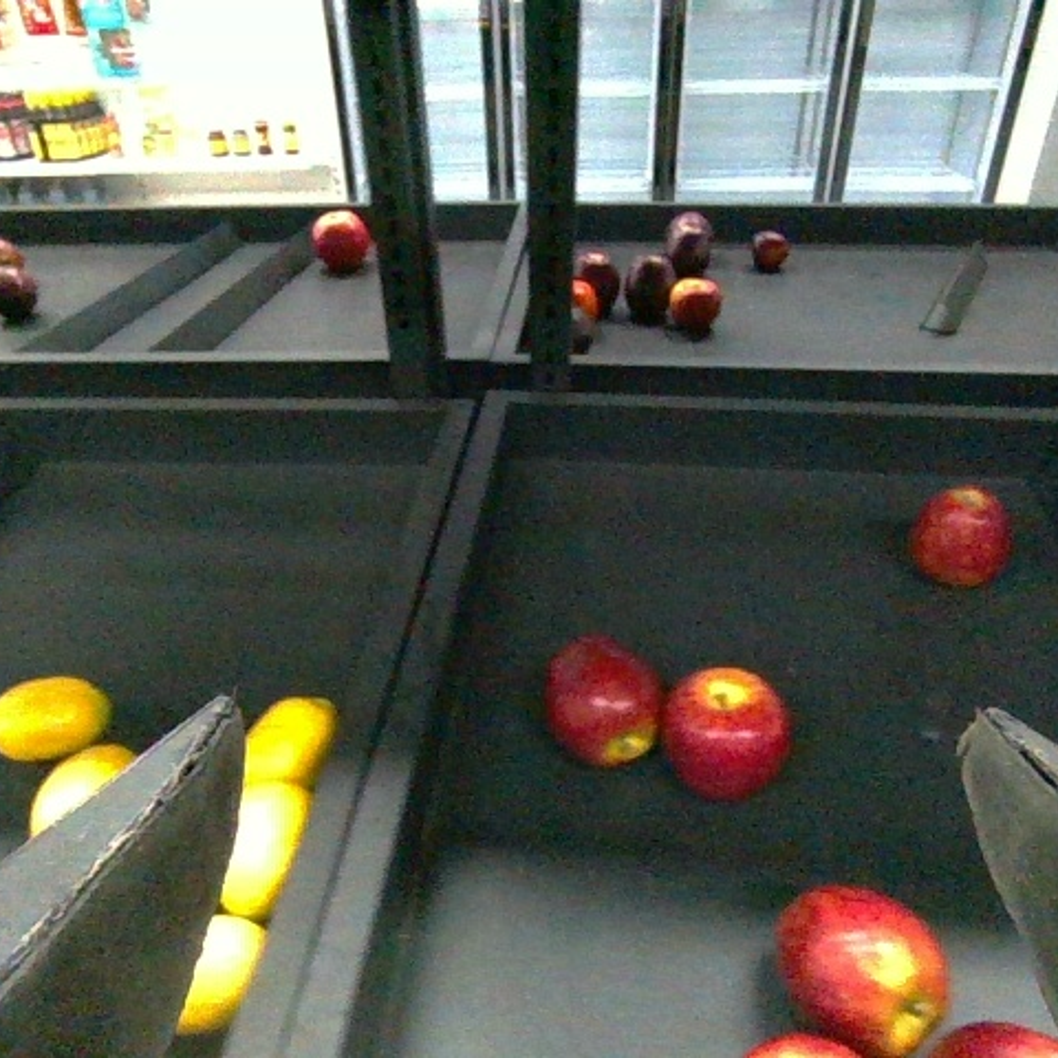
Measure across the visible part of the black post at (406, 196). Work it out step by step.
Real span: about 5.6 cm
Opposite edges: (370, 200), (429, 195)
Span in pixels = sqrt((429 - 370)^2 + (200 - 195)^2) = 59 px
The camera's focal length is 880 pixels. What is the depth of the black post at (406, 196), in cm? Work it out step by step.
Depth = focal length * real span / span in pixels = 880 * 5.6 / 59 = 83.5 cm
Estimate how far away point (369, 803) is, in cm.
49.1
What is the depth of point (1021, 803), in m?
0.09
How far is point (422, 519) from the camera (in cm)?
73.5
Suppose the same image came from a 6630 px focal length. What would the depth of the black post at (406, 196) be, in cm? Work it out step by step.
Depth = focal length * real span / span in pixels = 6630 * 5.6 / 59 = 629.3 cm
